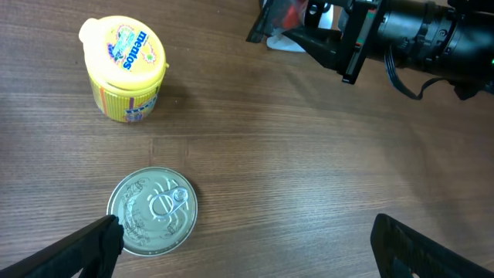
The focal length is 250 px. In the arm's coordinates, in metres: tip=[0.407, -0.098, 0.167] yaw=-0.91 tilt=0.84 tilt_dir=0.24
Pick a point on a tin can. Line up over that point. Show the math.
Tin can: at (151, 211)
Spot straight below the gripper: (177, 218)
Offset right in the image: about -0.023 m
Offset up in the image: about 0.005 m
Image right, in the arm's axes = (cos(yaw), sin(yaw)) = (cos(-0.91), sin(-0.91)) = (0.614, -0.790)
Image up, in the arm's axes = (-sin(yaw), cos(yaw)) = (0.790, 0.614)
Move = offset right * image right + offset up * image up = -0.023 * (0.614, -0.790) + 0.005 * (0.790, 0.614) = (-0.010, 0.021) m
Target = tip + move = (0.407, -0.098) + (-0.010, 0.021) = (0.397, -0.077) m
Length of the move = sqrt((-0.010)^2 + 0.021^2) = 0.023 m
Already lined up (within 0.02 m)? 0.023 >= 0.02, so no
